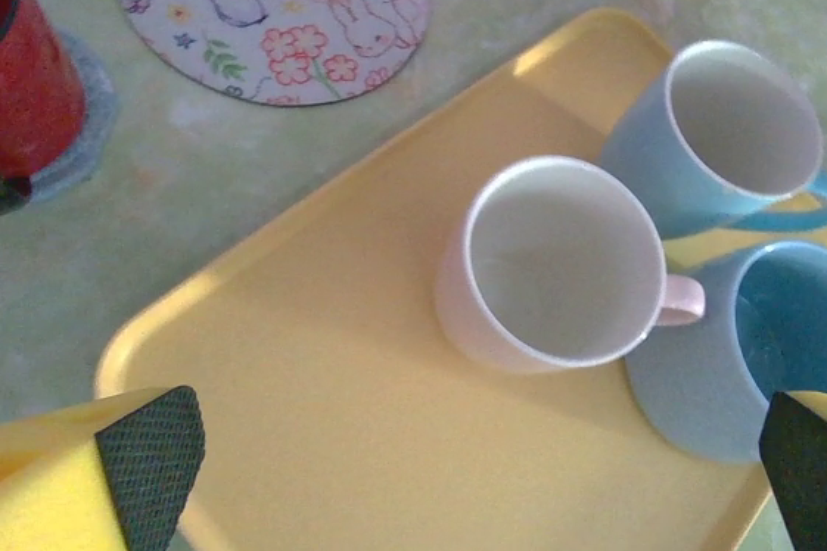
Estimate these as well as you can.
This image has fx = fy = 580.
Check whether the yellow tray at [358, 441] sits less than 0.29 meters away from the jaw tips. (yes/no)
yes
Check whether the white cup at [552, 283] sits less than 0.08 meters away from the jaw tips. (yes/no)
no
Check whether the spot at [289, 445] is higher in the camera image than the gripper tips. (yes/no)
no
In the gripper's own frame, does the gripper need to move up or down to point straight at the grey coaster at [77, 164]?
down
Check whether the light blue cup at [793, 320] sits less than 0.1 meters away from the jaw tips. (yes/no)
no
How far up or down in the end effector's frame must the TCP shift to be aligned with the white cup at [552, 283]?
down 0.107 meters
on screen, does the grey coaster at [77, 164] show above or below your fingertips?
above
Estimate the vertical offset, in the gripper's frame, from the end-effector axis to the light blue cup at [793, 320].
down 0.130 meters
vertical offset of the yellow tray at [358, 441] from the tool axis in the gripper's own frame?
down 0.154 meters
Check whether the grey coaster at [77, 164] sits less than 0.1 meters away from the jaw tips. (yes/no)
no
